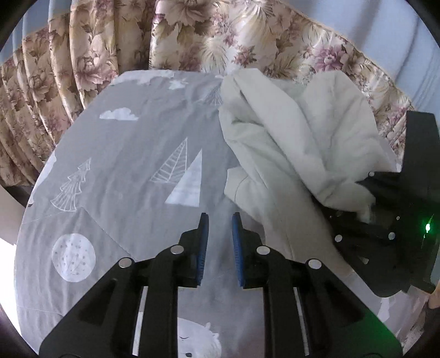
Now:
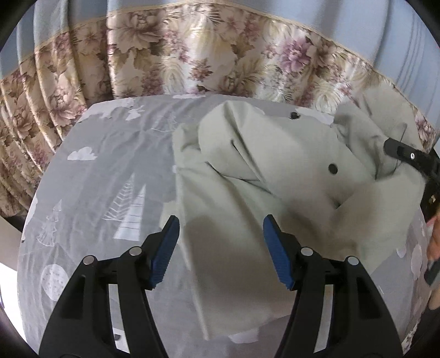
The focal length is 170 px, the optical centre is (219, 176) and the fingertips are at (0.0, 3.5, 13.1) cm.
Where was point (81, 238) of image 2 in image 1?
[119, 202]
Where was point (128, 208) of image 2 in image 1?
[183, 171]
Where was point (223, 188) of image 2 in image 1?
[286, 162]
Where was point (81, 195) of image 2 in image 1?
[120, 155]
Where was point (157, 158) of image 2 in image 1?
[211, 127]
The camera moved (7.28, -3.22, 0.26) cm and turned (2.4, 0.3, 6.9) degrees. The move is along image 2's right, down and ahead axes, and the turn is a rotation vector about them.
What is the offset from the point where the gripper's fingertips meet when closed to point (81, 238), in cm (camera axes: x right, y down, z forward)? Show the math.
Match in image 1: (119, 202)
Lens distortion: too large to triangulate
Depth ≈ 15.1 cm
Right of the camera ≈ -17.5 cm
Down from the camera ≈ 7.9 cm
From the fingertips = (right, down, depth) - fingertips = (-17.5, 7.9, 15.1) - (0.0, 3.5, 13.1) = (-17.5, 4.4, 2.0) cm
Between the fingers? no
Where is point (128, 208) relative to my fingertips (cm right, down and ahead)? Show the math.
Match in image 1: (183, 171)
Lens distortion: too large to triangulate
Depth ≈ 18.9 cm
Right of the camera ≈ -11.6 cm
Down from the camera ≈ 4.1 cm
From the fingertips = (right, down, depth) - fingertips = (-11.6, 4.1, 18.9) - (0.0, 3.5, 13.1) = (-11.6, 0.6, 5.8) cm
Between the fingers? no
